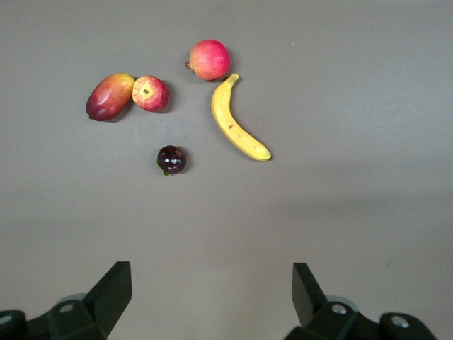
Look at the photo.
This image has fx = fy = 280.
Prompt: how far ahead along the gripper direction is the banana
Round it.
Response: approx. 0.41 meters

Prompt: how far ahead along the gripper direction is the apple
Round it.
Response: approx. 0.39 meters

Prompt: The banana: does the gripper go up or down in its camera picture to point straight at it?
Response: up

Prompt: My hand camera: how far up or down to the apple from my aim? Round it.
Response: up 0.18 meters

